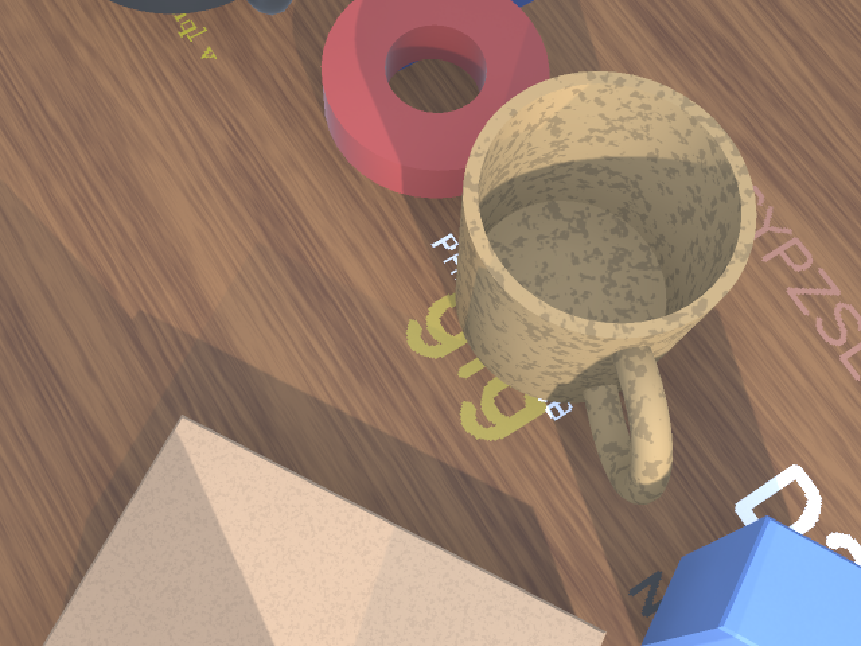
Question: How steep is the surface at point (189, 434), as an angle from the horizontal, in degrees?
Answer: 0

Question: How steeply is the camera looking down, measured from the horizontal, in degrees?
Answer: 70

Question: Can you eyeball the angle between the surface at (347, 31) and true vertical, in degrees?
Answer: 90

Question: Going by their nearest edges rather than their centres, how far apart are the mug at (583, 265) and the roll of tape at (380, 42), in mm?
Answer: 9

